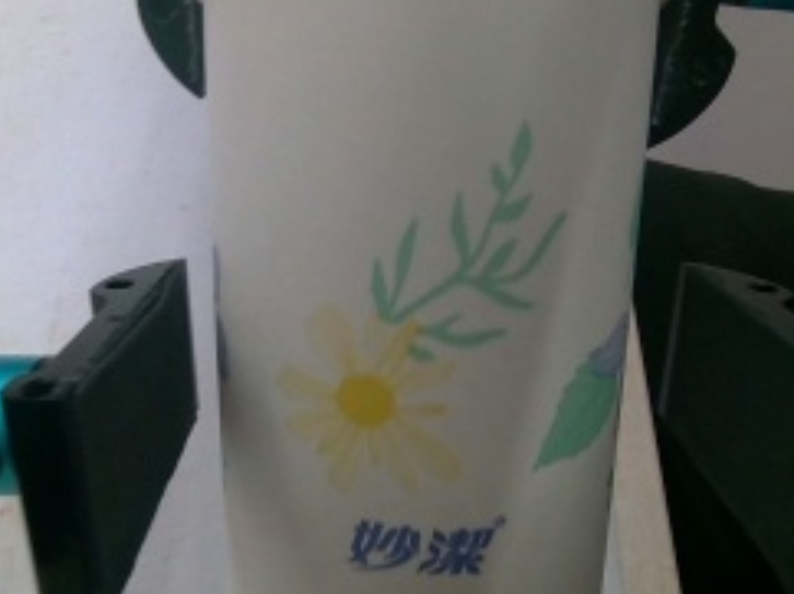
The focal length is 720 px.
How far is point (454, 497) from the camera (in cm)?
8.1
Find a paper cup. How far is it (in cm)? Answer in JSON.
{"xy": [431, 34], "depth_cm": 5.8}
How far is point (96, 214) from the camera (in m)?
0.206
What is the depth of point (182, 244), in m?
0.201
